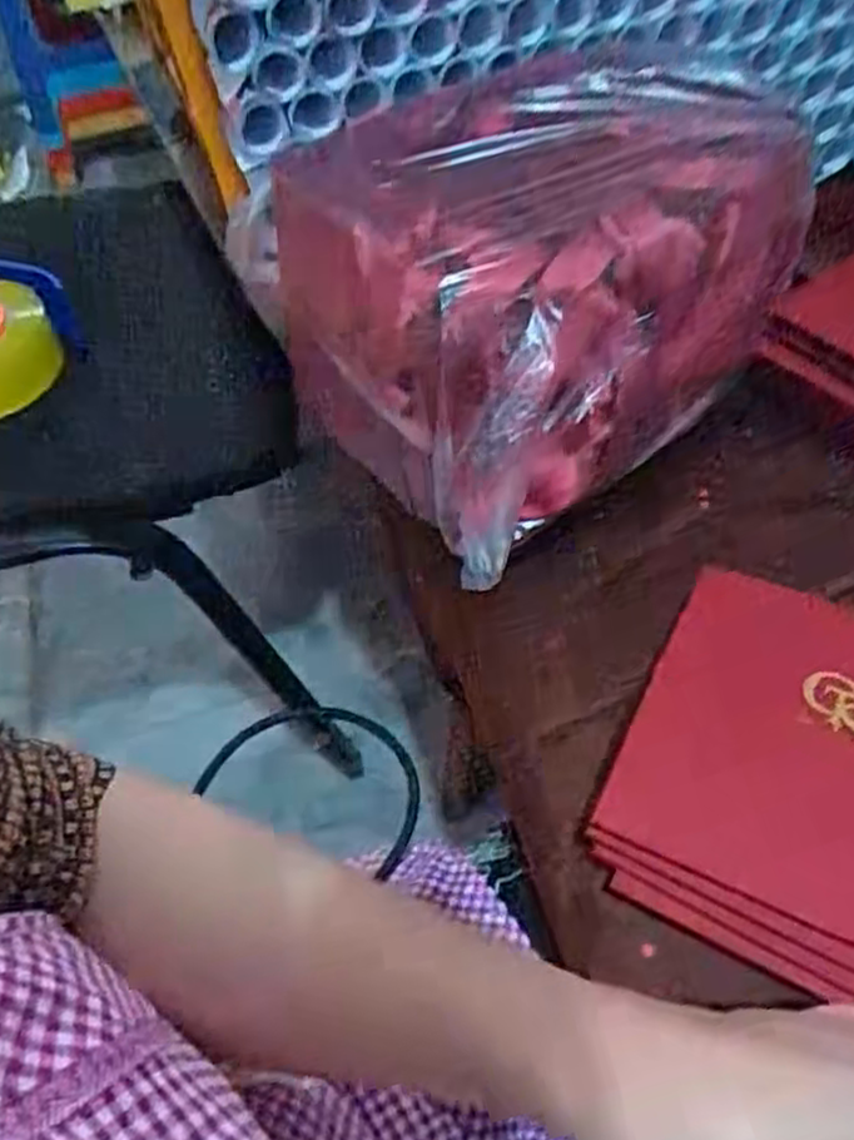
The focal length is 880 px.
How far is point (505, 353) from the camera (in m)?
0.389
